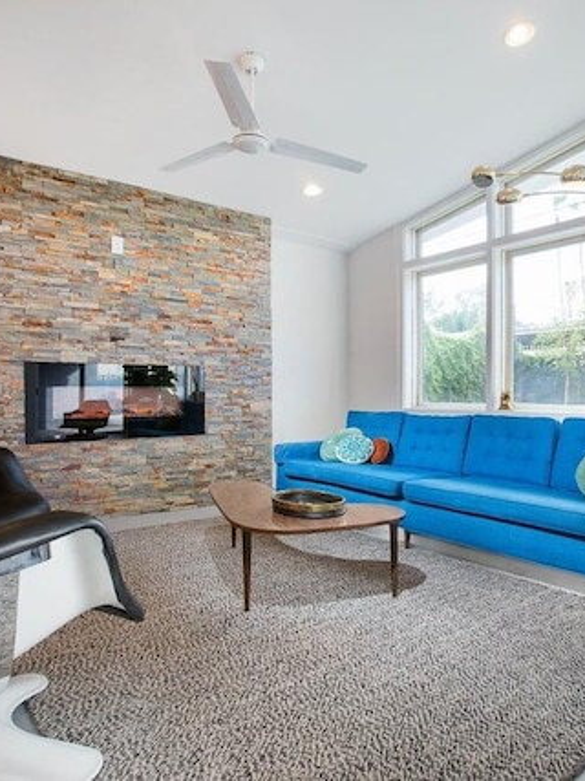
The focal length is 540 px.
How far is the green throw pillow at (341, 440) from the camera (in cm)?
447.7
